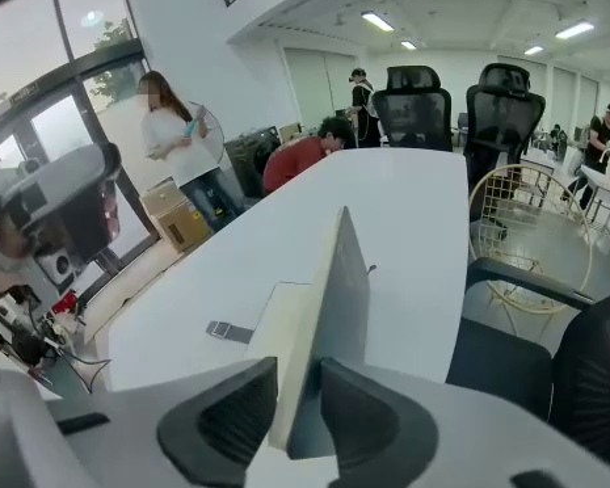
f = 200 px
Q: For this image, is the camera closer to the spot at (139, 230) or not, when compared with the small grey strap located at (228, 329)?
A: No
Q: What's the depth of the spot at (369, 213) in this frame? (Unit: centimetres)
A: It's 45.2 cm away.
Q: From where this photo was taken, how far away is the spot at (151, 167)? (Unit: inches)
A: The camera is 90.4 in from the spot at (151, 167).
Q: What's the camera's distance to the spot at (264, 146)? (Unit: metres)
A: Roughly 2.517 m from the viewpoint.
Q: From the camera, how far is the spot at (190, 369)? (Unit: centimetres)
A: It's roughly 23.4 cm from the lens.
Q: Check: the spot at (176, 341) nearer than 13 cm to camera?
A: No
